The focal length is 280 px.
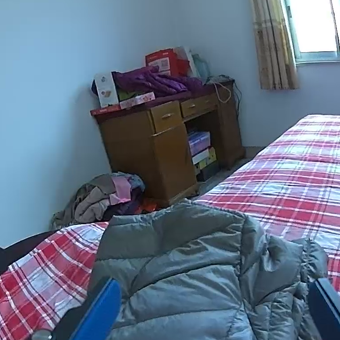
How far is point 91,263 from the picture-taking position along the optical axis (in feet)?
1.649

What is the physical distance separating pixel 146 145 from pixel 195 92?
57.4 centimetres

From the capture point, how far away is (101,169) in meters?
2.132

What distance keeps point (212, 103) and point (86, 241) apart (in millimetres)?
1841

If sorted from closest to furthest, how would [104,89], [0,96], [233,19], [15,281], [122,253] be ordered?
1. [122,253]
2. [15,281]
3. [0,96]
4. [104,89]
5. [233,19]

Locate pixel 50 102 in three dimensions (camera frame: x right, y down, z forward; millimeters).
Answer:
(-847, -494, 1775)

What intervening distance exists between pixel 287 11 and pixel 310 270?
238.7 centimetres

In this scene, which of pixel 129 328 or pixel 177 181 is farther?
pixel 177 181

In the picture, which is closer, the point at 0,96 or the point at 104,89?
the point at 0,96

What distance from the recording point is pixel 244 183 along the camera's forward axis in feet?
2.351

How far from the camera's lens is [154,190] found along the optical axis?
1930 millimetres

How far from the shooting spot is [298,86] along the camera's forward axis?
202.1 cm

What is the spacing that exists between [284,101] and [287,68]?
1.048ft

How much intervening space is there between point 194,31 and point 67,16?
1.270 metres

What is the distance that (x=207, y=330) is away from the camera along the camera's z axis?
21.1cm

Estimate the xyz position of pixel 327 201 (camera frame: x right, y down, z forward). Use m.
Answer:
(0.337, 0.062, 0.519)

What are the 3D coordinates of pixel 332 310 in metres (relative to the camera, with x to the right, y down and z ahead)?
(0.060, 0.052, 0.080)

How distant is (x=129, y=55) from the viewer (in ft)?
7.401

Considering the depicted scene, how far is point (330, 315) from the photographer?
8.0 cm

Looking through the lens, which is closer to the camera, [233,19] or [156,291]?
[156,291]

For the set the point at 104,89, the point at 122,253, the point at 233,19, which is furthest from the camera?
the point at 233,19

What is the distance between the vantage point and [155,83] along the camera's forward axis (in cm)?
185.6

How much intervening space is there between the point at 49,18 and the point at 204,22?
4.742 ft
